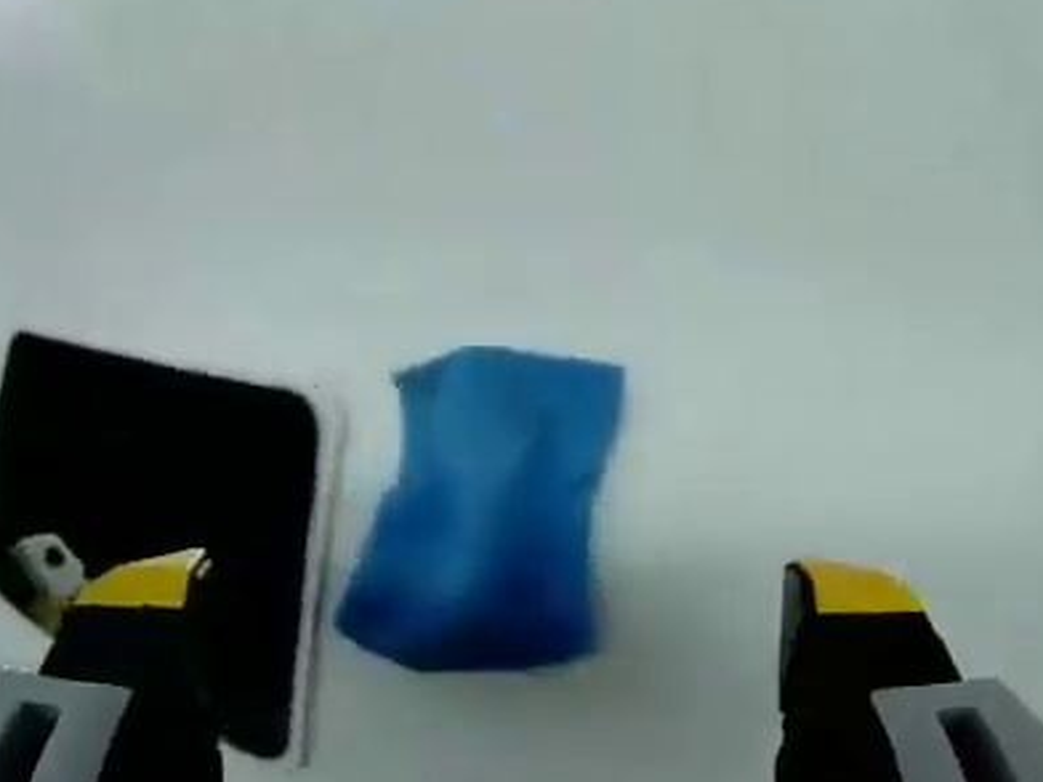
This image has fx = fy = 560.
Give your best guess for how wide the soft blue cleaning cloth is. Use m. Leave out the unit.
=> 0.067
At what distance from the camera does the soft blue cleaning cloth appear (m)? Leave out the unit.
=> 0.155
